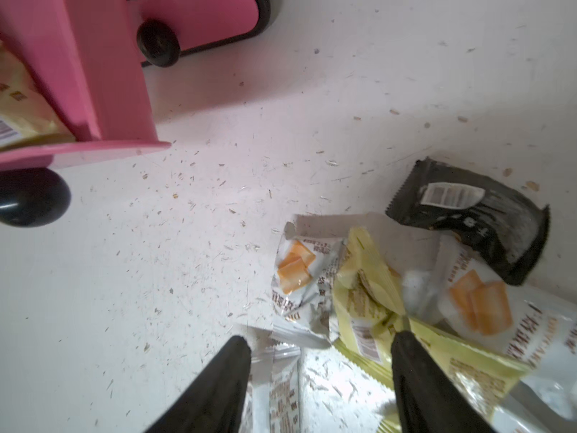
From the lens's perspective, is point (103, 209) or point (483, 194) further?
point (103, 209)

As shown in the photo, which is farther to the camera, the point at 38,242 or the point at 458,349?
the point at 38,242

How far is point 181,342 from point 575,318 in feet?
0.922

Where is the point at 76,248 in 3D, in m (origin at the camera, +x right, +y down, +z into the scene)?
(-0.232, 0.033, 0.299)

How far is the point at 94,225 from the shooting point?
291mm

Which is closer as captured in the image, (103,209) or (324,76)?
(324,76)

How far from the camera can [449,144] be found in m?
0.152

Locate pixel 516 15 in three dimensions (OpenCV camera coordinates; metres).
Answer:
(0.151, -0.124, 0.141)

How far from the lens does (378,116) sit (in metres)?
0.173

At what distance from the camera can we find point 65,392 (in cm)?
28.5

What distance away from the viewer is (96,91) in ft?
0.350

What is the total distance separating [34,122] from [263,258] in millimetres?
142

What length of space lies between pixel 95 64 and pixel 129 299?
21.6 cm

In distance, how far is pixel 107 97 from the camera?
0.112 m

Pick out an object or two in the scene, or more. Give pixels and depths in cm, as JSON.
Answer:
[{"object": "yellow-green cookie packet", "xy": [369, 300], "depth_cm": 14.1}]

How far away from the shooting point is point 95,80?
107 millimetres

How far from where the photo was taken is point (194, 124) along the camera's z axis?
244mm
